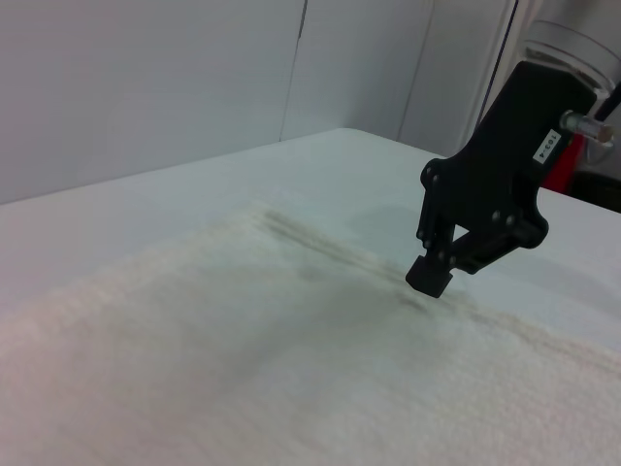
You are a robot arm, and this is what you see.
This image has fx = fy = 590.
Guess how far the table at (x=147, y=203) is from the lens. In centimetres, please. 45.5 cm
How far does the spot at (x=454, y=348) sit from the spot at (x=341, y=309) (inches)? 2.7 in
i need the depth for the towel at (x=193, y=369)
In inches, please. 11.1 in
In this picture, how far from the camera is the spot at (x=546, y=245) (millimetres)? 544 mm
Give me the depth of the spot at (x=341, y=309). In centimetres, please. 35.9 cm
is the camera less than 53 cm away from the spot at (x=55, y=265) yes
